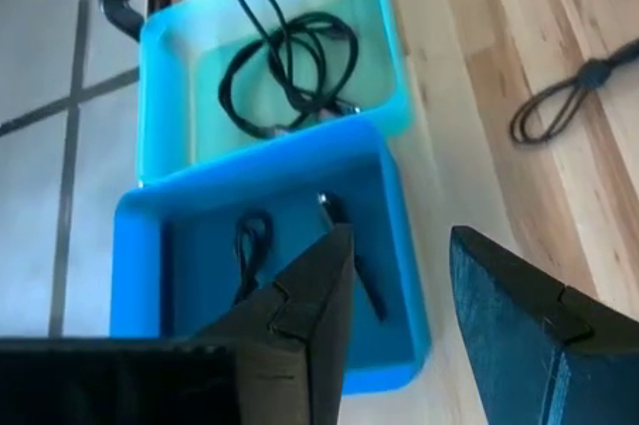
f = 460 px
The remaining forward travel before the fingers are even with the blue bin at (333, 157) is 27 centimetres.
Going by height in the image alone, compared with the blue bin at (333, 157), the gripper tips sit lower.
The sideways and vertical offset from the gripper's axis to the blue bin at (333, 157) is 4 centimetres to the left and 6 centimetres down.
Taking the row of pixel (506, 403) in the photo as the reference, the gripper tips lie above it.
